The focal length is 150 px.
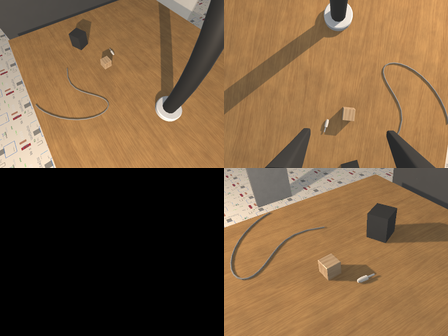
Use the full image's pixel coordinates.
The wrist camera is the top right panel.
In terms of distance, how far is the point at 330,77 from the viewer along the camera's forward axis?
0.47m

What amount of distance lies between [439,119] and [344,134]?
30.7 centimetres

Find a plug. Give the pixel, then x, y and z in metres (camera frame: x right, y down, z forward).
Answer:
(326, 124), at (-0.030, 0.126, 0.456)

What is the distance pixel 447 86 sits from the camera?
47.0 cm

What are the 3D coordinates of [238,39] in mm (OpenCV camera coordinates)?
(-312, -141, 470)

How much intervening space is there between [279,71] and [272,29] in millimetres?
135

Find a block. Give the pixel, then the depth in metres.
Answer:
[348, 113], 0.433 metres

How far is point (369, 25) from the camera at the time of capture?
0.47 metres

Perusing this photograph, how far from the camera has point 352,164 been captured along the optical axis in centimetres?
44.7

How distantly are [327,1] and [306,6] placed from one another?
72mm

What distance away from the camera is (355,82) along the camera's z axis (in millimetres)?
469

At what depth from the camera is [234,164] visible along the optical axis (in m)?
0.46

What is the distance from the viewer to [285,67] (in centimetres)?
46.9

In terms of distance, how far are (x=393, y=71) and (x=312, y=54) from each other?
0.26 m

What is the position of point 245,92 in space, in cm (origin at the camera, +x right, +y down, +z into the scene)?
(-28.7, 2.5, 46.7)

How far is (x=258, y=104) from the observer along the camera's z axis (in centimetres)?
46.7
